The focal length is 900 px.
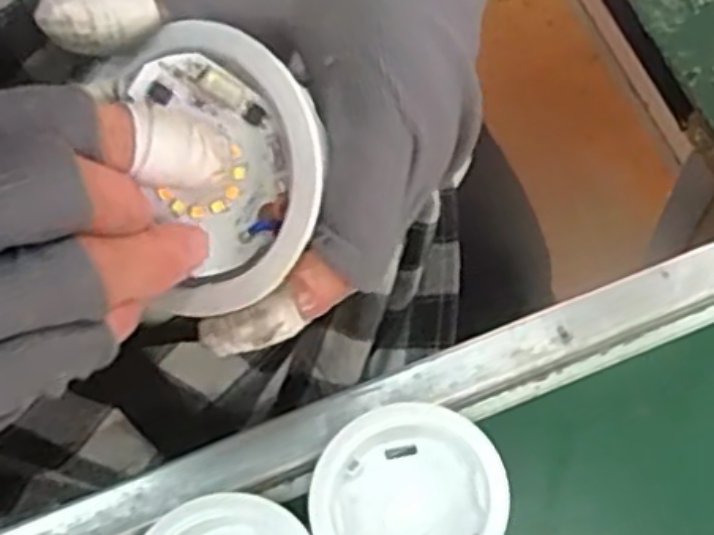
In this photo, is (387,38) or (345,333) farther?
(345,333)

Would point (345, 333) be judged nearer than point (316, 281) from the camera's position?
No

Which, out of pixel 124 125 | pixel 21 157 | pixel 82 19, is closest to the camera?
pixel 21 157

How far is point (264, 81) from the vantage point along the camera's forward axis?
0.221 meters

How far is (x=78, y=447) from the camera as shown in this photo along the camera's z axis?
401 mm

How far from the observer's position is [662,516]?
0.344m

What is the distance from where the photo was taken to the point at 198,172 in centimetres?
21.0

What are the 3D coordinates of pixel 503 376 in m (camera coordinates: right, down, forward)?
(0.061, 0.045, 0.367)

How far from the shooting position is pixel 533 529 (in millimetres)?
342

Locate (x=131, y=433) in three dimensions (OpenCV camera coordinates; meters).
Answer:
(-0.097, 0.073, 0.403)

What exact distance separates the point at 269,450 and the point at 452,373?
0.263 feet

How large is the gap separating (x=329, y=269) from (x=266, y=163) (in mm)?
31

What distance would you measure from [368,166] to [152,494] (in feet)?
0.629

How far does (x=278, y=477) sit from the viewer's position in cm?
35.3

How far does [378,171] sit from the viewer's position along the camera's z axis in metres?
0.228

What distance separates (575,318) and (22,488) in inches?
10.80

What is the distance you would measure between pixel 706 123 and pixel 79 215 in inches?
14.41

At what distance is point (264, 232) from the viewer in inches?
9.27

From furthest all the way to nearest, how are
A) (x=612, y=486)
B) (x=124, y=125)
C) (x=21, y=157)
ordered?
(x=612, y=486) > (x=124, y=125) > (x=21, y=157)

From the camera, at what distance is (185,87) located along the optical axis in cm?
21.6

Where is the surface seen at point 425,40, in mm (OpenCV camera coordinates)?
(19, -60, 238)

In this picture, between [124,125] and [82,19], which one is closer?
[124,125]

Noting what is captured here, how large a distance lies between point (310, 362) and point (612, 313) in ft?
0.530
